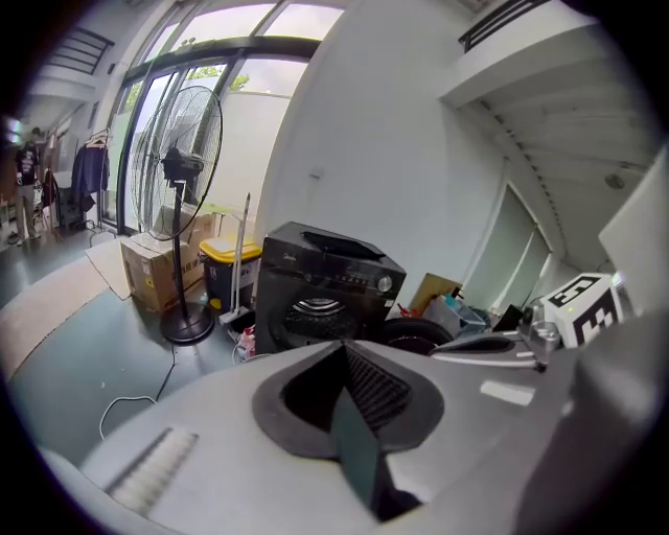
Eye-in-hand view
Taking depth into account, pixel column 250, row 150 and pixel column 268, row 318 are 149.3cm apart.
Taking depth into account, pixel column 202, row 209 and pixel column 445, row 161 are 221.5cm apart.
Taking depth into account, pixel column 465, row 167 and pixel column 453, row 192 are 31.8cm apart.
